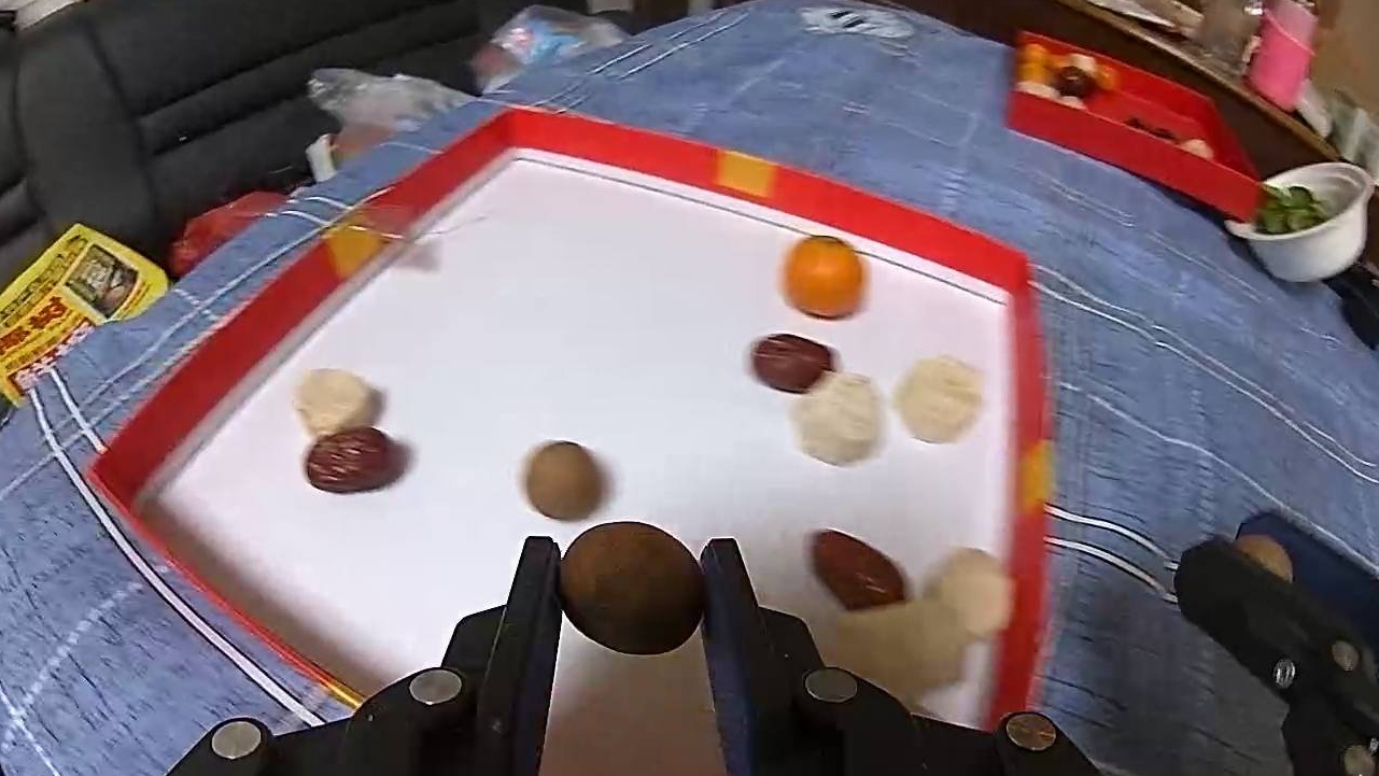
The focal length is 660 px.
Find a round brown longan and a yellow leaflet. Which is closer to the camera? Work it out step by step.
Round brown longan: at (631, 589), depth ≈ 10.7 cm
Yellow leaflet: at (65, 307), depth ≈ 58.6 cm
Depths: 10.7 < 58.6
Closer: round brown longan
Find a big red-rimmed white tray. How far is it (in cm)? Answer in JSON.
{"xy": [601, 141], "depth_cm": 30.9}
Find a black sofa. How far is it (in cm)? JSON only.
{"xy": [181, 80], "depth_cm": 77.2}
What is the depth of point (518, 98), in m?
0.386
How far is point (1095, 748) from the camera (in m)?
0.134
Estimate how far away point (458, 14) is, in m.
1.037
